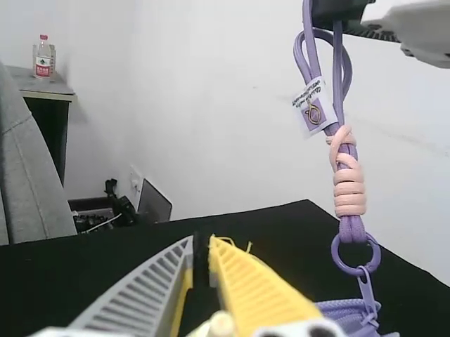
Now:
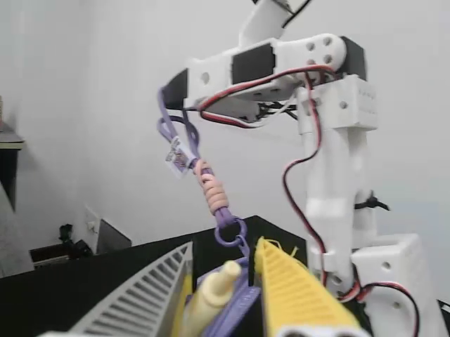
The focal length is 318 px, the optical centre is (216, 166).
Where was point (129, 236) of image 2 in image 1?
[170, 200]
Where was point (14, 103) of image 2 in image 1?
[66, 54]
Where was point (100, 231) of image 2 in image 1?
[142, 190]
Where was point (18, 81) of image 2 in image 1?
[71, 30]
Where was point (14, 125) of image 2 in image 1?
[66, 76]
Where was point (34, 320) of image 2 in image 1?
[65, 296]
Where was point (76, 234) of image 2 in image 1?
[120, 190]
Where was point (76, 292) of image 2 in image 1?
[112, 267]
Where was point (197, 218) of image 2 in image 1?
[241, 190]
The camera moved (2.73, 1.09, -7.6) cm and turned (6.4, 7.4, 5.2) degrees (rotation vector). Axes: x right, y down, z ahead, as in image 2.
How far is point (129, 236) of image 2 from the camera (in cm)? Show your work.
Match in image 1: (170, 200)
Lens distortion: small
With the camera's turn undone = (170, 200) rotated by (-6.4, -7.4, -5.2) degrees = (131, 244)
Shift in y = 244 - 236 = 8 px, too small to triangulate
Depth by eye ≈ 137.1 cm
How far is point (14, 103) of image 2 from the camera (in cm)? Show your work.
Match in image 1: (66, 54)
Lens distortion: small
With the camera's turn undone = (66, 54) rotated by (-6.4, -7.4, -5.2) degrees = (9, 102)
Shift in x = 9 - 14 = -5 px, too small to triangulate
Depth by eye ≈ 153.0 cm
